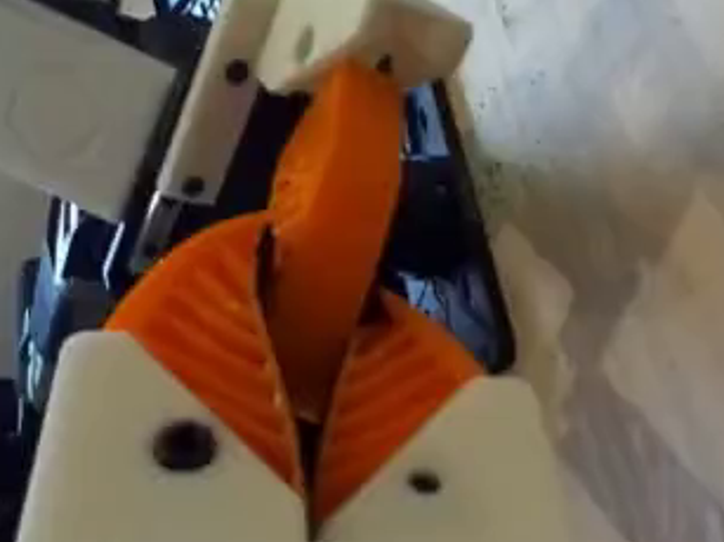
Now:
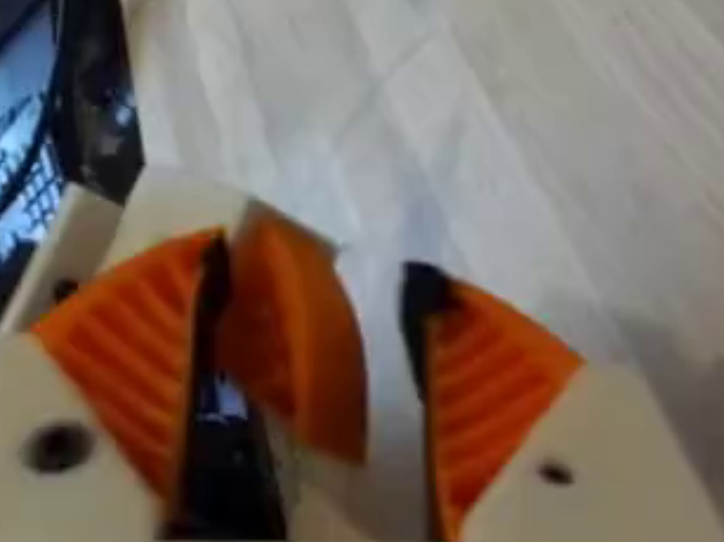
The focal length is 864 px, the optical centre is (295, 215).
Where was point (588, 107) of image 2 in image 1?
out of view
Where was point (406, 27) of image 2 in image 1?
out of view
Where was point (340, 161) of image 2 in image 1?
out of view
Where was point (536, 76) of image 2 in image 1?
out of view
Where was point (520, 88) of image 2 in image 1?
out of view
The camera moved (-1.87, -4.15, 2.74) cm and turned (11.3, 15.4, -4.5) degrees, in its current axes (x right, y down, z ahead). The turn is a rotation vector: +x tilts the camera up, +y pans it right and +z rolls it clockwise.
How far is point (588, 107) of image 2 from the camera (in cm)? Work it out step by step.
Match in image 1: out of view, so can't triangulate
Estimated depth ≈ 32.8 cm
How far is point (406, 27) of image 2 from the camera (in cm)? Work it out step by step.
Match in image 1: out of view, so can't triangulate
Estimated depth ≈ 43.5 cm
